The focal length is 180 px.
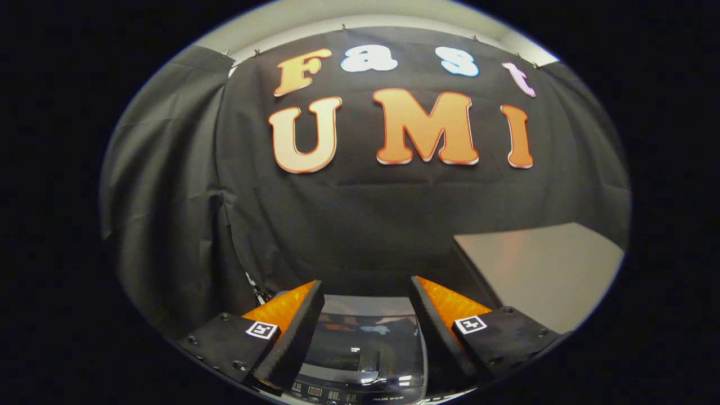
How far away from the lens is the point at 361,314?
36.2 cm

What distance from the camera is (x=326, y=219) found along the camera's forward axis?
0.69 meters

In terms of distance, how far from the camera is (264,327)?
0.207 ft

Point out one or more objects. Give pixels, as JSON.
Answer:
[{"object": "small display", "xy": [314, 390]}, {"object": "washing machine", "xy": [360, 388]}]

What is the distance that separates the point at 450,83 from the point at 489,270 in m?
0.74

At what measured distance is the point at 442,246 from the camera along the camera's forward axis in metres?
0.64

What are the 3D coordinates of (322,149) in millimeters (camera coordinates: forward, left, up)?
(624, 152, 250)

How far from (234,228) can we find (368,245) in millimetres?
603

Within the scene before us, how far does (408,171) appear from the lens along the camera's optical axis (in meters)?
0.59

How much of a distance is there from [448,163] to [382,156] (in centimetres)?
23.0

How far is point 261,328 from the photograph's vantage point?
62mm

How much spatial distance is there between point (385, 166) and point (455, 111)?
1.170ft

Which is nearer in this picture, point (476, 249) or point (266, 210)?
point (476, 249)

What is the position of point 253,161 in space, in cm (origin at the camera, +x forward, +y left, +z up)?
(68.9, 49.2, 25.0)

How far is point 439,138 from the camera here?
1.783 feet

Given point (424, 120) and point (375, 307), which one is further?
point (424, 120)

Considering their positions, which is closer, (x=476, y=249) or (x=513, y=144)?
(x=476, y=249)

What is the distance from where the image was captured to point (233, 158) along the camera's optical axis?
0.64 meters
